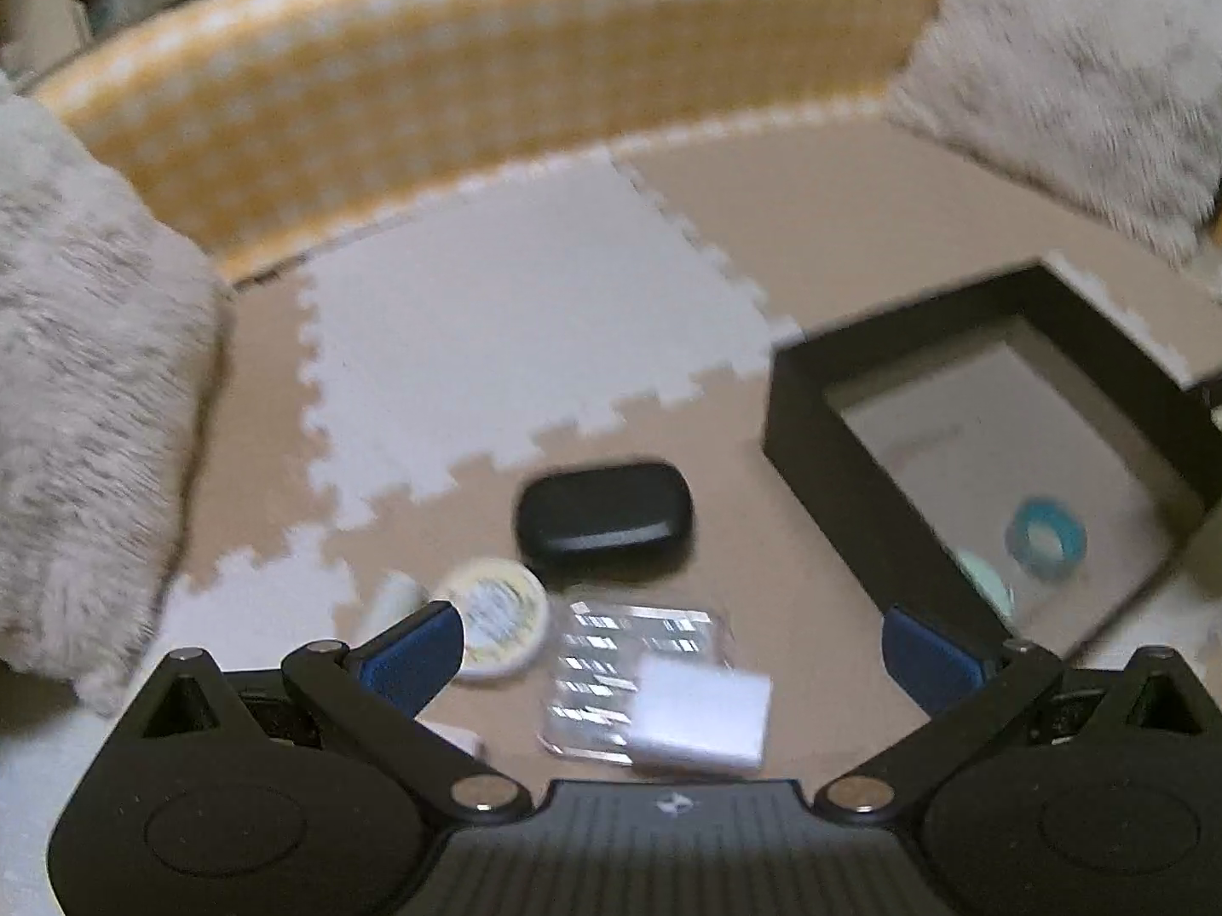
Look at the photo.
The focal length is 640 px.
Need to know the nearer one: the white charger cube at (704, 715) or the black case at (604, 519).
The white charger cube.
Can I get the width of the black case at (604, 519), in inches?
2 in.
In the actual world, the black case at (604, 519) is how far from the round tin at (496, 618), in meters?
0.06 m.
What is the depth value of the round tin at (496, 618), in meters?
0.25 m.
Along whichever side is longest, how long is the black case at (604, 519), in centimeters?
8 cm.
